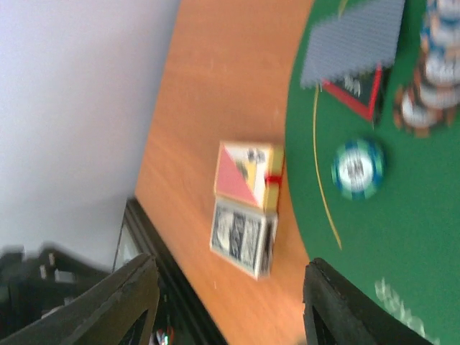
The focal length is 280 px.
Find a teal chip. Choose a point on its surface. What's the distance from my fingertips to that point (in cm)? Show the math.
Where the fingertips would meet: at (233, 271), depth ≈ 9.5 cm
Teal chip: at (356, 169), depth ≈ 21.1 cm
Ahead = object depth - fingertip depth = 21.1 - 9.5 = 11.6 cm
Right of the fingertips ≈ 9.4 cm
Down from the fingertips ≈ -3.6 cm
Straight-line distance = √(ahead² + right² + down²) = √(11.6² + 9.4² + (-3.6)²) = 15.4 cm
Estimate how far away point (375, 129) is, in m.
0.216
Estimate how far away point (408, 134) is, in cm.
19.7
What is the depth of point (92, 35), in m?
0.507
